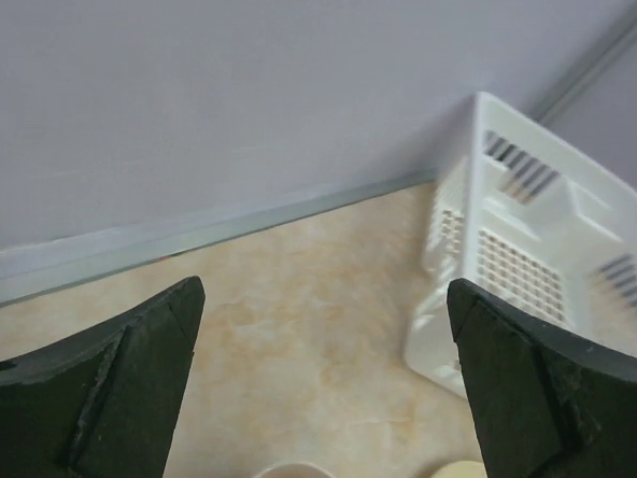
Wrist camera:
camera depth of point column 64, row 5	22.5cm
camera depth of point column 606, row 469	6.7cm
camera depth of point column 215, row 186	43.9cm
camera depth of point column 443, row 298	40.8cm
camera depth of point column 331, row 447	37.3cm
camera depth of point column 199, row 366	36.7cm
